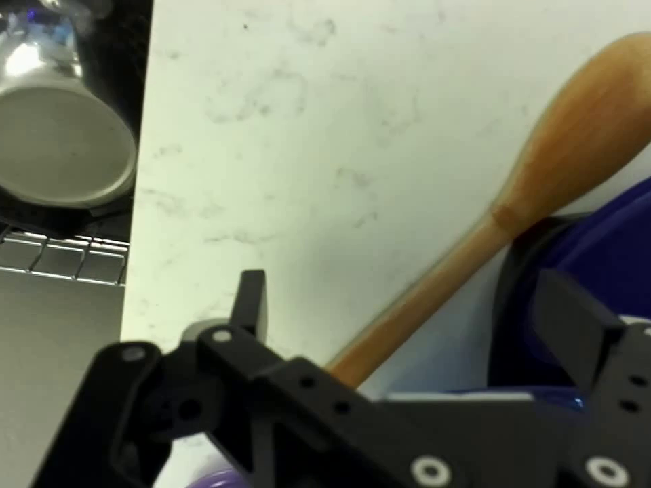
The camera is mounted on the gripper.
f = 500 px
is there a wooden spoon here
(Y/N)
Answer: Y.
